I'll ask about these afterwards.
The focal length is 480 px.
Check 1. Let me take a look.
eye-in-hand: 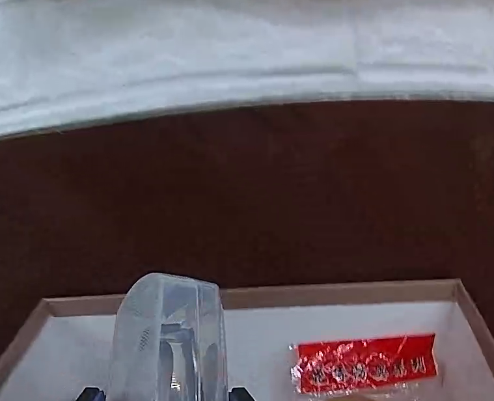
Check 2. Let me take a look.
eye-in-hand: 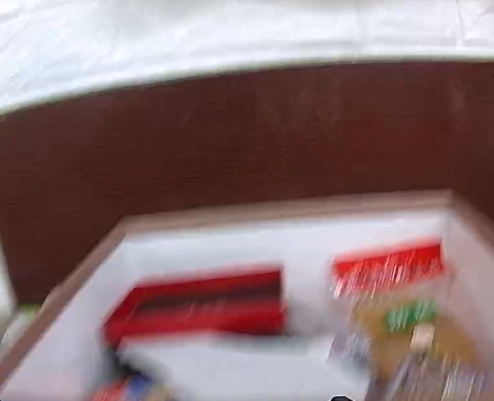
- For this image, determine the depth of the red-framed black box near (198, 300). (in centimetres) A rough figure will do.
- 38 cm.
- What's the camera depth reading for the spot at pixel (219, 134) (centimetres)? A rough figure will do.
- 42 cm.
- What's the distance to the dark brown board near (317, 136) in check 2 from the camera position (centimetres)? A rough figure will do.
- 42 cm.
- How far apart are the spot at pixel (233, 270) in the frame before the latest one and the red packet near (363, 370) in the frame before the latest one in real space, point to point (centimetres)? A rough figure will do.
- 12 cm.
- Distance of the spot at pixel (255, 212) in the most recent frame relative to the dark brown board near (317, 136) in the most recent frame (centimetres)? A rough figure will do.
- 9 cm.
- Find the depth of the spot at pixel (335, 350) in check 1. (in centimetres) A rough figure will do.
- 33 cm.
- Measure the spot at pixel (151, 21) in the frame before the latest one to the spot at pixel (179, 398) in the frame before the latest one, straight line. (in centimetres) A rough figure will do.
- 25 cm.
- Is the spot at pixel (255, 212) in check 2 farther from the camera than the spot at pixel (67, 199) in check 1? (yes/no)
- Yes.
